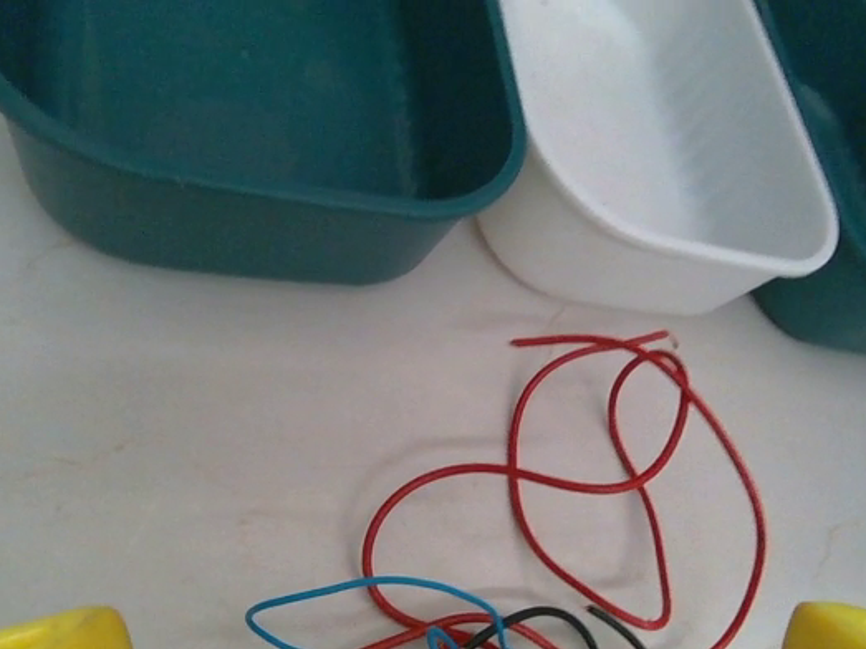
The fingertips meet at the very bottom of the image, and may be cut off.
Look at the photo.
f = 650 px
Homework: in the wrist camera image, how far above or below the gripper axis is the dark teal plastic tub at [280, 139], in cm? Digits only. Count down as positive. -5.2
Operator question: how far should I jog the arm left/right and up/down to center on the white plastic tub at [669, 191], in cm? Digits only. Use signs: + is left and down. -11.9, -2.0
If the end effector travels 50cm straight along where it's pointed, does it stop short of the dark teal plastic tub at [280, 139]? No.
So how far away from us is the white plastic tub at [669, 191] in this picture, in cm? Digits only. 35.3
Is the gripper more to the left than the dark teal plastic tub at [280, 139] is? No.
